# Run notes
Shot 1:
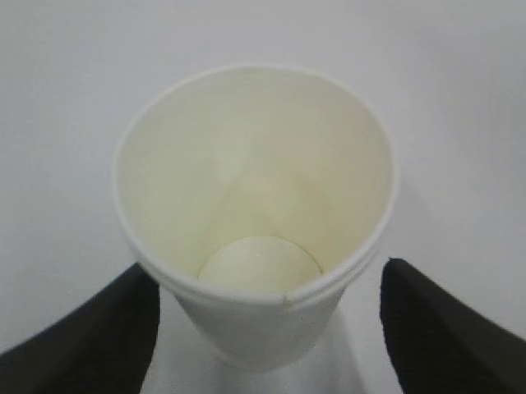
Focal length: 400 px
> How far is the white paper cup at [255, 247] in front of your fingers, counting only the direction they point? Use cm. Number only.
5.5
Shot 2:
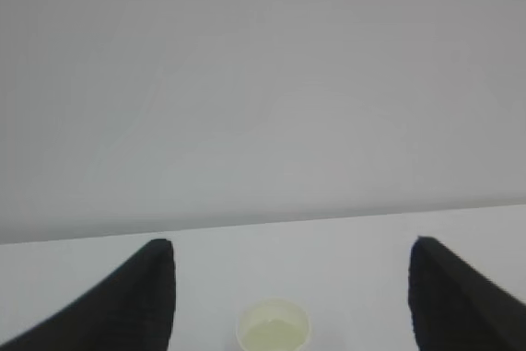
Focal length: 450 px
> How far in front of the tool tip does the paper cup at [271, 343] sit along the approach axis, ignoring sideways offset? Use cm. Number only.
22.3
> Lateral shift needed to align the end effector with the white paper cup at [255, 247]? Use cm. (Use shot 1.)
0.6 left
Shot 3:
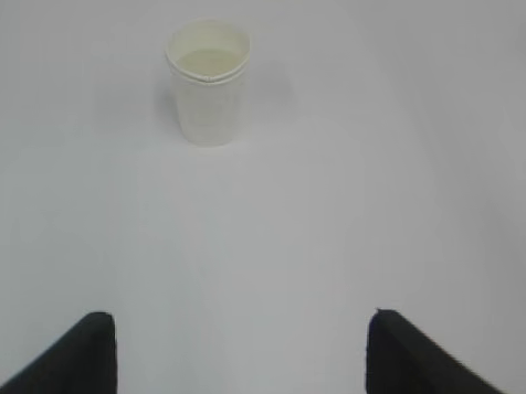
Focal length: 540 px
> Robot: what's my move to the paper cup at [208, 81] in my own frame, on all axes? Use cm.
2.2 left; 2.1 up; 30.8 forward
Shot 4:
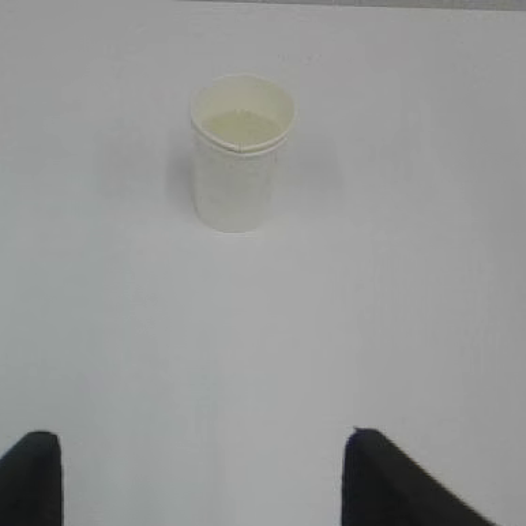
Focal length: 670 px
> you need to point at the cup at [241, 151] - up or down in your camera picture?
up
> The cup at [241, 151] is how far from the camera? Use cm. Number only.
40.0
